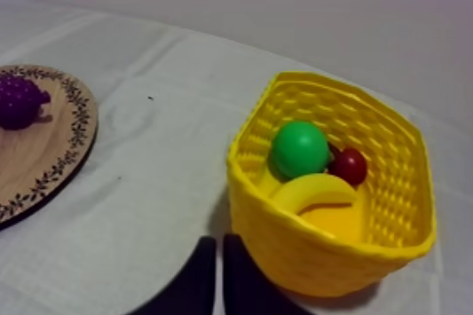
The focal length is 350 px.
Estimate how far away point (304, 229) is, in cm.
20.7
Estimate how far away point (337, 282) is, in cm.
24.7
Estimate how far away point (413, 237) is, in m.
0.264
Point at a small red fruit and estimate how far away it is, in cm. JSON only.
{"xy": [349, 165], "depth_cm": 37.2}
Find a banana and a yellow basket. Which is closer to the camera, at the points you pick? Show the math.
Banana: at (318, 188), depth: about 34.8 cm
Yellow basket: at (319, 264), depth: about 23.2 cm
Depths: 23.2 < 34.8
Closer: yellow basket
